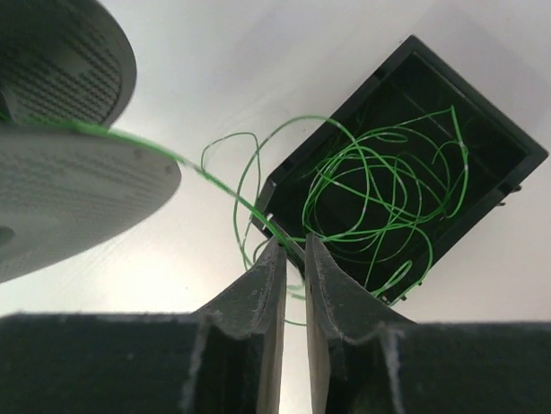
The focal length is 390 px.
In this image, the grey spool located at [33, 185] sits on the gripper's left.
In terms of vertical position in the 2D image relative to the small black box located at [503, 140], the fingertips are further down.
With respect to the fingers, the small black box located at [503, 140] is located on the right.
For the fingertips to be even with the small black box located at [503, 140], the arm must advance 10.7 centimetres.
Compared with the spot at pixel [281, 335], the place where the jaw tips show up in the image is higher.
